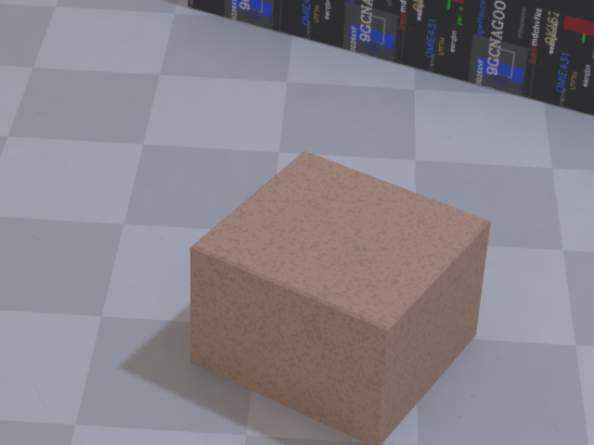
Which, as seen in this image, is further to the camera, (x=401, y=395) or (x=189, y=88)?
(x=189, y=88)

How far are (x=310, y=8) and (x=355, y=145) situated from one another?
3.14 inches

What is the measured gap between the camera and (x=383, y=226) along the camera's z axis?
1.566 feet

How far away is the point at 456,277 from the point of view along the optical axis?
0.47m

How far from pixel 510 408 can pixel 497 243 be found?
0.272 ft

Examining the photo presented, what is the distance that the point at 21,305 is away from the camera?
514 mm

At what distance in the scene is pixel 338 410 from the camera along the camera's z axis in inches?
18.37

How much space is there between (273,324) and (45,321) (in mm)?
85

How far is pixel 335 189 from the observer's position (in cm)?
49.2

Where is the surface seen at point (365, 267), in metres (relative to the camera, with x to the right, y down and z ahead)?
(0.020, 0.013, 0.461)

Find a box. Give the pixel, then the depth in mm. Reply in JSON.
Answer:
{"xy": [337, 295], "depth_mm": 450}

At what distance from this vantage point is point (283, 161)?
1.921ft

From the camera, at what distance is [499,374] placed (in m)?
0.49

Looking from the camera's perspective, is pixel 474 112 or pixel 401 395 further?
pixel 474 112

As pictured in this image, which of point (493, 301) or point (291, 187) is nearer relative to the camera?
point (291, 187)

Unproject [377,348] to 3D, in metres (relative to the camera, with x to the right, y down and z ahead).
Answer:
(0.022, 0.035, 0.445)

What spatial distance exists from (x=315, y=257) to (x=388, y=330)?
37 millimetres

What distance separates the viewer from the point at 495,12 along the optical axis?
0.61 metres
